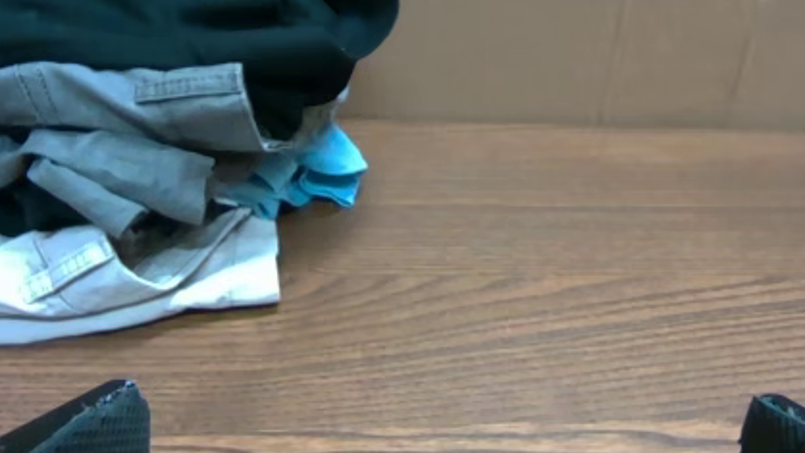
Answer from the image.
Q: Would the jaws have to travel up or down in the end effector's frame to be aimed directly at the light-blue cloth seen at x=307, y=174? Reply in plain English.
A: In the gripper frame, pointing straight at the light-blue cloth seen at x=307, y=174 requires the gripper to move down.
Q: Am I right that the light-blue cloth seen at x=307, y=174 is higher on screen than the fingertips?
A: Yes.
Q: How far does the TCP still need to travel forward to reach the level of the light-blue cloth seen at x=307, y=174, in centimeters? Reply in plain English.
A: The axial distance from the jaws to the light-blue cloth seen at x=307, y=174 is 35.3 cm.
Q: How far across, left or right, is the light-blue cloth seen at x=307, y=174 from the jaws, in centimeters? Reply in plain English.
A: The off-center distance of the light-blue cloth seen at x=307, y=174 from the gripper centerline is 10.5 cm left.
